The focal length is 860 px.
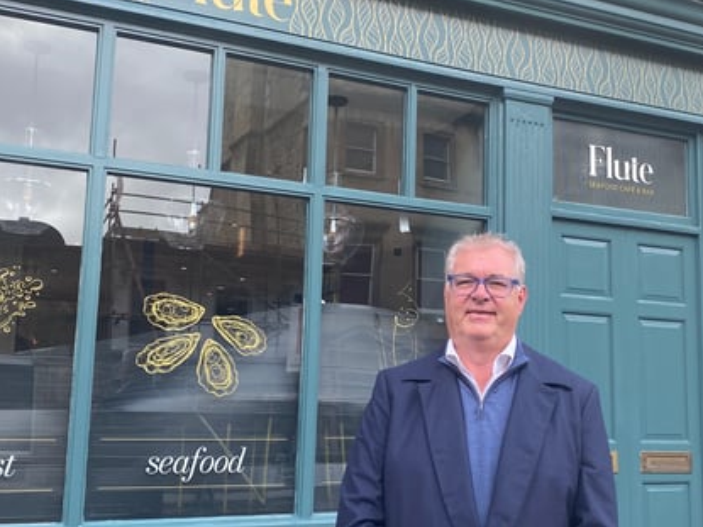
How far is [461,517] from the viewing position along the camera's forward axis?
2.42 metres

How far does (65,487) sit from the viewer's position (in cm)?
447

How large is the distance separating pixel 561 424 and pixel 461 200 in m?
3.15

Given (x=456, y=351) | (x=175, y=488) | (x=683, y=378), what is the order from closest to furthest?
(x=456, y=351) < (x=175, y=488) < (x=683, y=378)

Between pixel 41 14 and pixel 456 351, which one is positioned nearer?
pixel 456 351

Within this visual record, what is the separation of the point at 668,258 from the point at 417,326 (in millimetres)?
1985

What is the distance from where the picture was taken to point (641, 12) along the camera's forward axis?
19.0ft

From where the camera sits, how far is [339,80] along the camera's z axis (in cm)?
534

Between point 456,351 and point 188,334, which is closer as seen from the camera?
point 456,351

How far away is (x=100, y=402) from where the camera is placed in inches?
183

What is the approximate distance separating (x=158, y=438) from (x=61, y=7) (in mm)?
2341

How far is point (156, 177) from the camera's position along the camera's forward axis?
4903 mm

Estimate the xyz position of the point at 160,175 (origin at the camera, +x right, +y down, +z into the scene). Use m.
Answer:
(-1.04, -0.48, 4.89)

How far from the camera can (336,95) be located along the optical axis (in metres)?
5.32

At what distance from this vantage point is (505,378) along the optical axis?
105 inches

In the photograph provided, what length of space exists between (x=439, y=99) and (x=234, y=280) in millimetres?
1783

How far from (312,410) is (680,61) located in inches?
143

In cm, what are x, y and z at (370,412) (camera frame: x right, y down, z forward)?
(6, 47, 272)

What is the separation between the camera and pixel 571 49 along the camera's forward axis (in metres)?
5.80

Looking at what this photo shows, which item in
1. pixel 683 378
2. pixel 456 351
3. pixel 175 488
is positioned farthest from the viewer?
pixel 683 378

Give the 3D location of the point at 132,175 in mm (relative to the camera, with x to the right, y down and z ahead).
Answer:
(-1174, -477, 4856)

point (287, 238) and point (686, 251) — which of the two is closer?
point (287, 238)

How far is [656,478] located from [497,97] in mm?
2802
